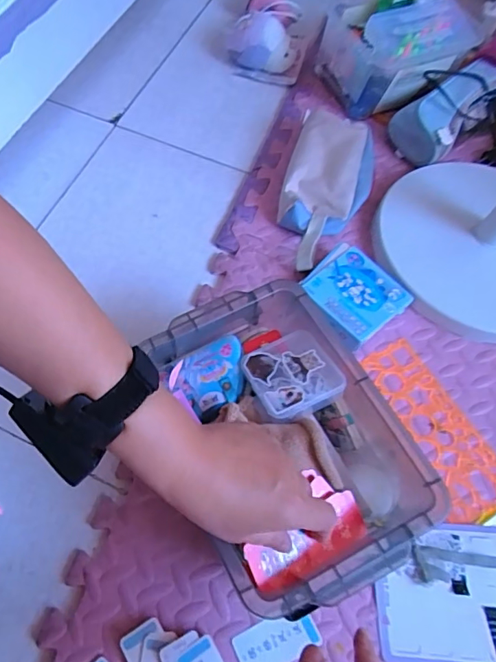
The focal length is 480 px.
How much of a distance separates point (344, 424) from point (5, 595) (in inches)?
14.75

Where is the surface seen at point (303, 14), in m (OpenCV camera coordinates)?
(0.099, -0.620, 0.977)

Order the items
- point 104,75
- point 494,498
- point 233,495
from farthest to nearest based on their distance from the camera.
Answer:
point 104,75 → point 494,498 → point 233,495

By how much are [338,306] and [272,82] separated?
1.584 feet

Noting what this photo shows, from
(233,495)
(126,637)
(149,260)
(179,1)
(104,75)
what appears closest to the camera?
(233,495)

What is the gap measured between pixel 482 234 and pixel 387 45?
0.333 meters

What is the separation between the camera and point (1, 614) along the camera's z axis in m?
0.440

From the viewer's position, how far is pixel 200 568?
48.3cm

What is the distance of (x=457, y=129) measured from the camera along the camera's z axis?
2.465ft

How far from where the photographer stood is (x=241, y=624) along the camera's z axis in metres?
0.469

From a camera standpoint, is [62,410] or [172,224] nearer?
[62,410]

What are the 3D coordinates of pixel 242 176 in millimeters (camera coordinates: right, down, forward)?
(-16, -241, 759)

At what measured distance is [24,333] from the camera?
9.40 inches

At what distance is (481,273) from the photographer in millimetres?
706

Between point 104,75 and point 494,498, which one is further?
point 104,75

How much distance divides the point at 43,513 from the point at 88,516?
4.9cm

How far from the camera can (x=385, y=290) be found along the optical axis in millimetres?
645

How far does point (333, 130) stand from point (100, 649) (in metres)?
0.719

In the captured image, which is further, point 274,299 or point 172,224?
point 172,224

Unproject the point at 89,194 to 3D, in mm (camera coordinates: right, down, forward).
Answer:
(-243, -206, 699)

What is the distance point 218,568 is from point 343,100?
0.737 m

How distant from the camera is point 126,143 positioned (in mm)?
765

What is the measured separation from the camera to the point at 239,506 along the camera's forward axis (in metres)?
0.316
